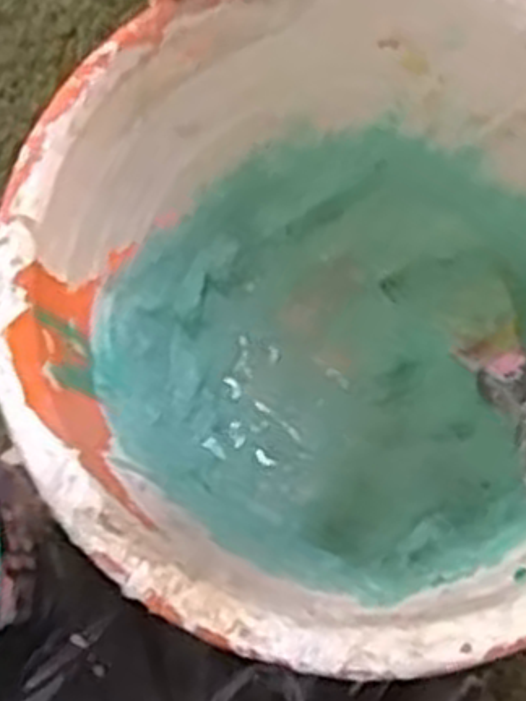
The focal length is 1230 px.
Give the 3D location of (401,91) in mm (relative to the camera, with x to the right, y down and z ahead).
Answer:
(56, -104, 486)

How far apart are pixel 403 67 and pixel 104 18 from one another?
0.185 meters

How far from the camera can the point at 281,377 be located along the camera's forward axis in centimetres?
54.7

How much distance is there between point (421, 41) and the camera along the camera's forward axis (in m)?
0.459

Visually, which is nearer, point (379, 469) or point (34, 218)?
point (34, 218)

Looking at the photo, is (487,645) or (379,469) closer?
(487,645)

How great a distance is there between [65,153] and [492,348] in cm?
17.6

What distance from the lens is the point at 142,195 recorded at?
47.2cm

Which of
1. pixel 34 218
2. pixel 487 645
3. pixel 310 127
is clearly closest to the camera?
pixel 487 645

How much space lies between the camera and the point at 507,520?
0.463m

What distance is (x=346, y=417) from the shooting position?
21.32 inches

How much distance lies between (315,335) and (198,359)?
55mm

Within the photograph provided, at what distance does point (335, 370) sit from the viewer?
549mm

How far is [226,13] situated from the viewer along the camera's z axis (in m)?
0.438

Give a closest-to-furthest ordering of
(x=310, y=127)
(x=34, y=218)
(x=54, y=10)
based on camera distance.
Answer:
1. (x=34, y=218)
2. (x=310, y=127)
3. (x=54, y=10)

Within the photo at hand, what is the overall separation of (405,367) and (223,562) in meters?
0.164

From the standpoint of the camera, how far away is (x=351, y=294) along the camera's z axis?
21.92 inches

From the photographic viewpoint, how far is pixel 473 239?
1.772 feet

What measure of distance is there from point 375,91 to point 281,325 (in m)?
0.120

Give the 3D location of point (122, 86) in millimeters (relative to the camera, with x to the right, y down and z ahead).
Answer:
(-48, -91, 429)

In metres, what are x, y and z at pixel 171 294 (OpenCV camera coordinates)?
(-0.038, -0.024, 0.523)
